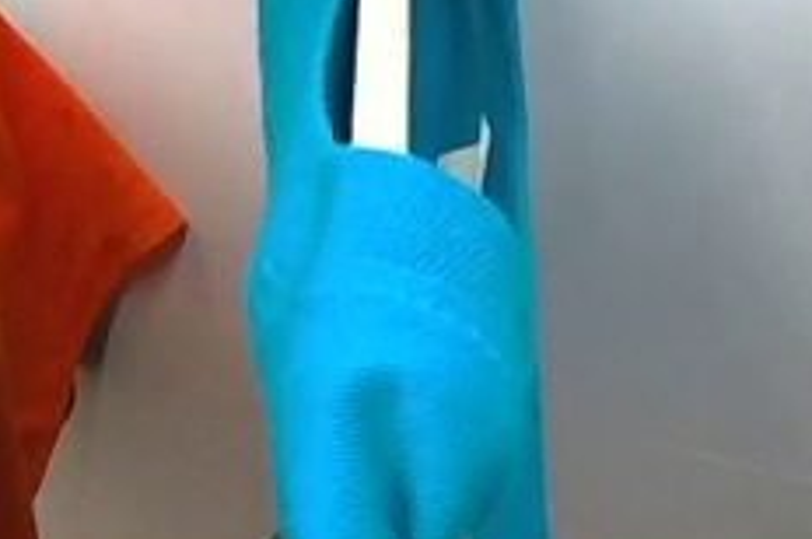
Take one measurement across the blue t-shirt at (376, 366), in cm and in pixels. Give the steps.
True span ~ 2.7 cm
Opposite edges: (260, 374), (536, 357)
Apparent span = sqrt((536 - 260)**2 + (374 - 357)**2) = 277 px
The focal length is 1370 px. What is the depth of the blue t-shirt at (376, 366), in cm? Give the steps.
Depth = focal length * true span / apparent span = 1370 * 2.7 / 277 = 13.4 cm
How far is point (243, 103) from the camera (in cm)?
46.8
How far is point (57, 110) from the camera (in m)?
0.48
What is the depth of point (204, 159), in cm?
48.7
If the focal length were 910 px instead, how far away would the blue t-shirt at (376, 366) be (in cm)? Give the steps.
Depth = focal length * true span / apparent span = 910 * 2.7 / 277 = 8.9 cm
